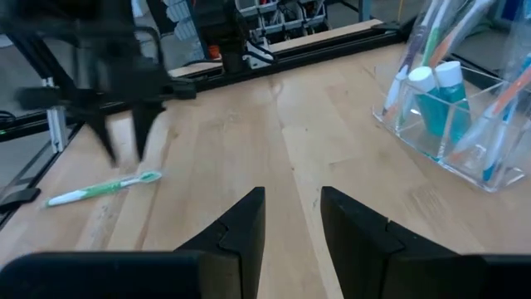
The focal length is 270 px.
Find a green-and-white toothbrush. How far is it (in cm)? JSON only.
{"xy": [148, 177], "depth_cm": 38.2}
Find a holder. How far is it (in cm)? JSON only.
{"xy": [430, 123], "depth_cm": 30.1}
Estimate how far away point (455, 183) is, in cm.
28.1
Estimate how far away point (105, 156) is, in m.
0.469
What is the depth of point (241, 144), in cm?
41.1
